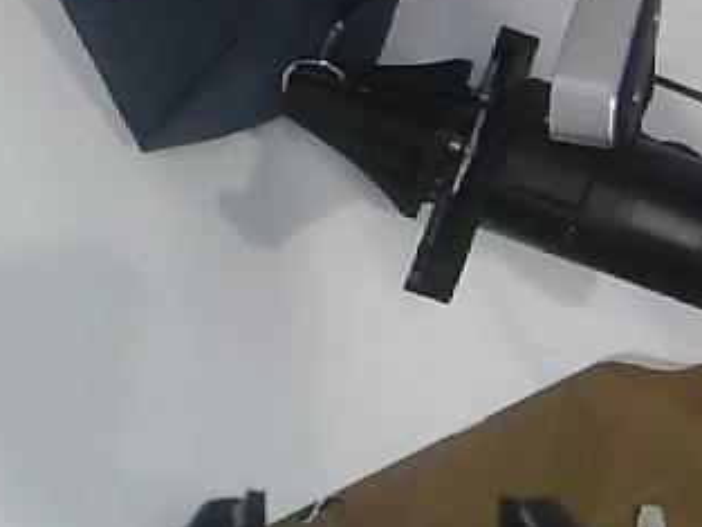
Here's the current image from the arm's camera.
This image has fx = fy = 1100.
1. Which has the larger depth value, the point at <622, 191> or the point at <449, 483>?
The point at <449, 483>.
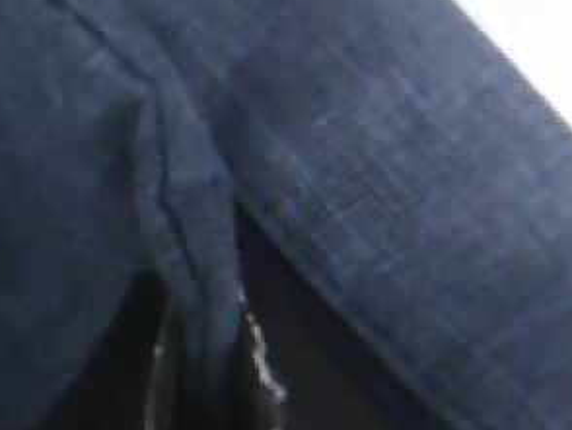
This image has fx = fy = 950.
2. Which has the larger depth value, the point at <312, 399> or the point at <417, 292>?
The point at <417, 292>.
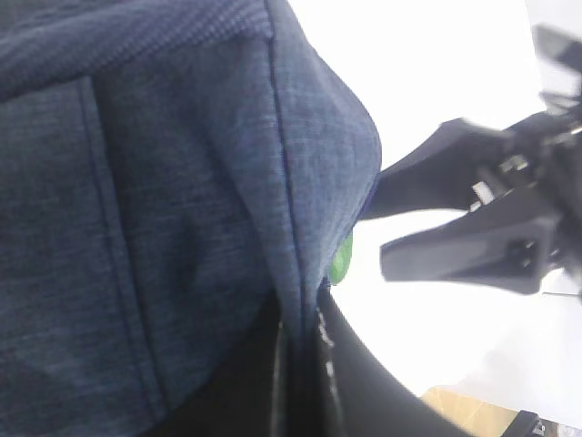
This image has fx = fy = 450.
3. Which has the larger depth value, the point at <187, 142> or the point at <312, 374>?
The point at <187, 142>.
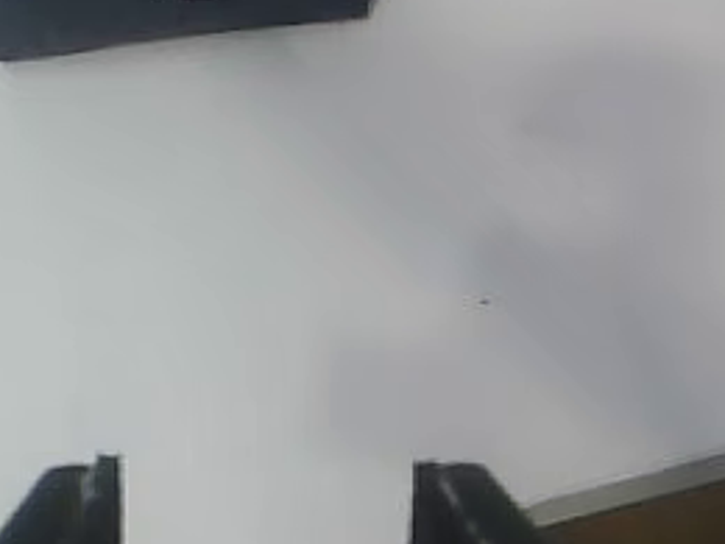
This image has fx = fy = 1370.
4. Which has the larger depth value, the point at <575, 149> or the point at <277, 514>?
The point at <575, 149>.
